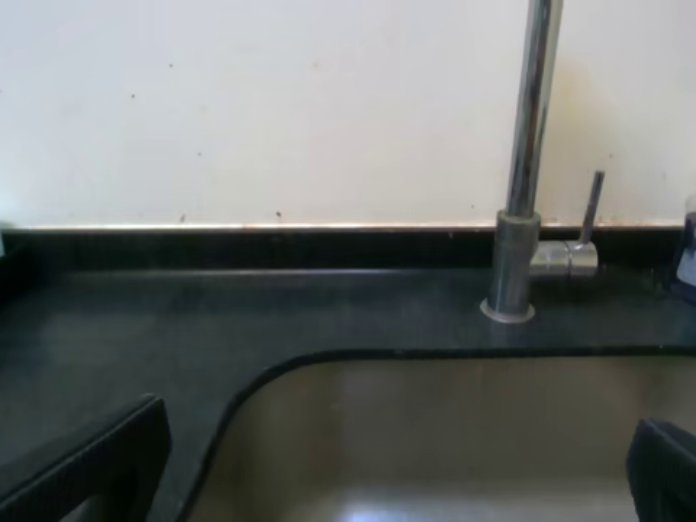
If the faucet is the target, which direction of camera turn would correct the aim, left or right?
right
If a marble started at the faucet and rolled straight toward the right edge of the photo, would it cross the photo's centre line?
no
